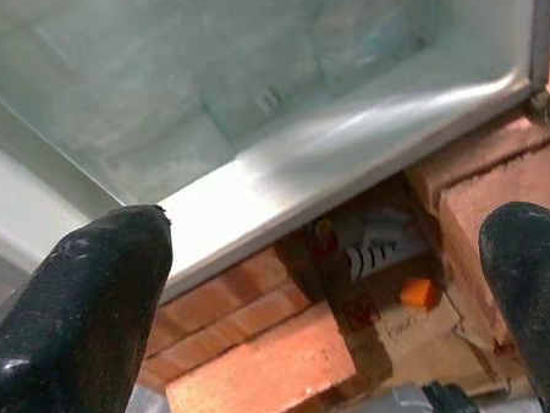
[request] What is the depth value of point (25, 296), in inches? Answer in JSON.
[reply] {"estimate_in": 2.6}
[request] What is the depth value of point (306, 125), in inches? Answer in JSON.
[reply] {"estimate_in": 18.2}
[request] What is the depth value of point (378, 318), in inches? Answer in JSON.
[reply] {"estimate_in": 23.3}
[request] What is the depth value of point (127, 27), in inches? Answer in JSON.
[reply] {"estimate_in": 14.3}
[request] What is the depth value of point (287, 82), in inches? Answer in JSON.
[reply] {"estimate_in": 17.5}
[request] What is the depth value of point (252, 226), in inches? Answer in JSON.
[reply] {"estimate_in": 16.7}
